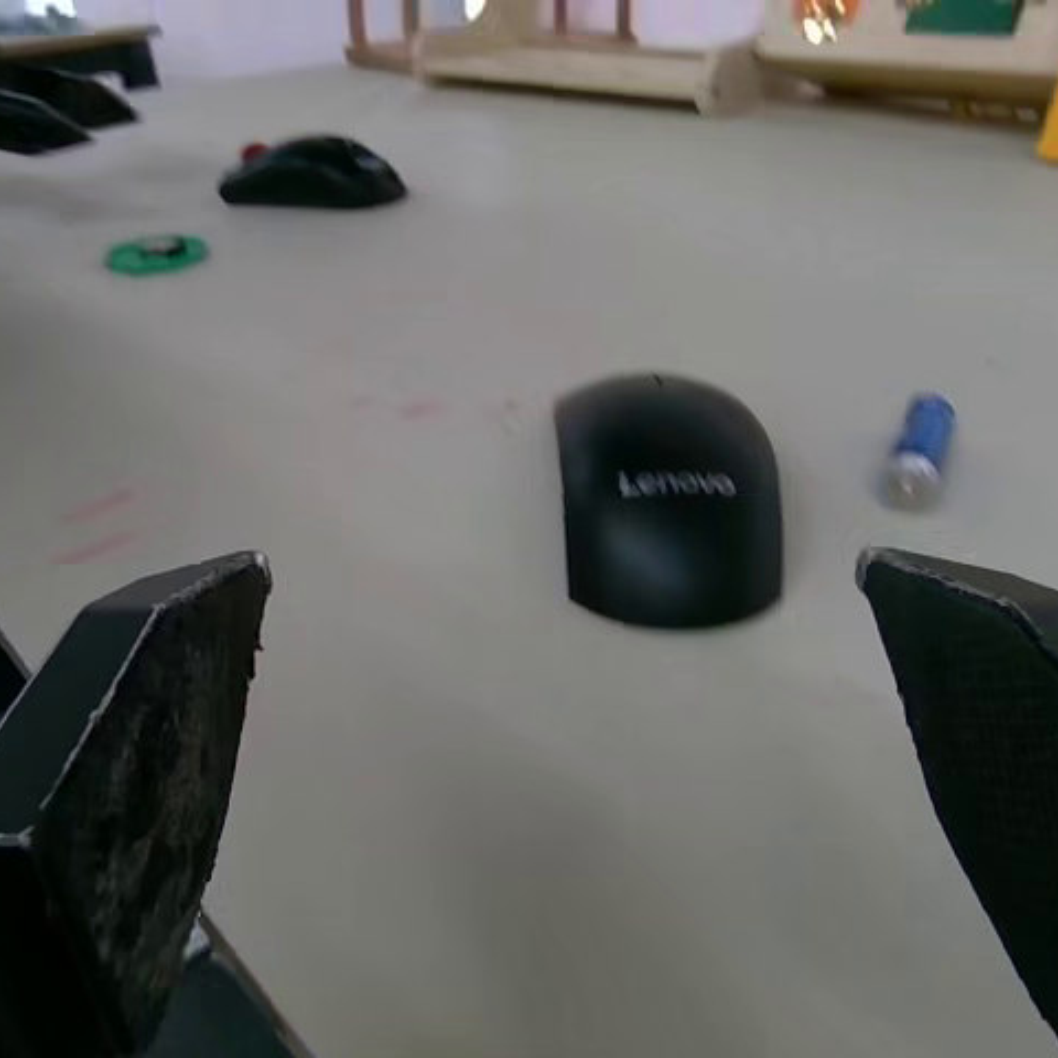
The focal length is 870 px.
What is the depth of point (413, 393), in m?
0.295
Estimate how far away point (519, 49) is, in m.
0.846
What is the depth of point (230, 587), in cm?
9.2
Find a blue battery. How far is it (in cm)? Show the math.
Location: (915, 463)
Opposite edges: (893, 445), (946, 458)
Apparent size = √((946 − 893)² + (458 − 445)²) = 55 px
True size ≈ 1.4 cm
Distance = focal length × true size ÷ apparent size = 870 × 1.4 ÷ 55 = 22.1 cm
